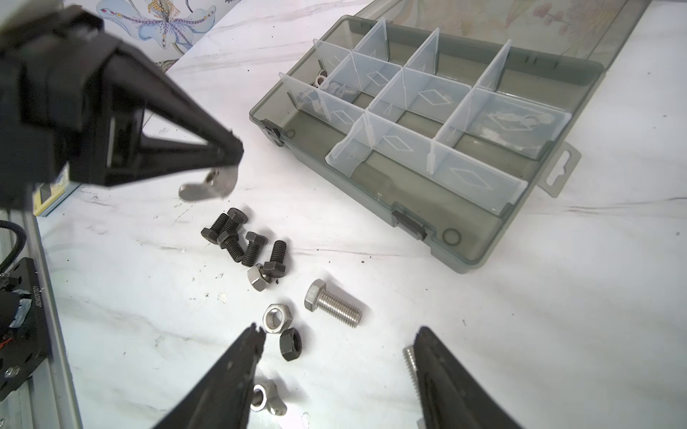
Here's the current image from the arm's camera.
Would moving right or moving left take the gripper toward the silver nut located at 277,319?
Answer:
left
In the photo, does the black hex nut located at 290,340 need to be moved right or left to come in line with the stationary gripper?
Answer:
right
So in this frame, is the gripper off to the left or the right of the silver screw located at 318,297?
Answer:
right
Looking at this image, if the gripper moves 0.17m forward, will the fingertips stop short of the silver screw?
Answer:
No.
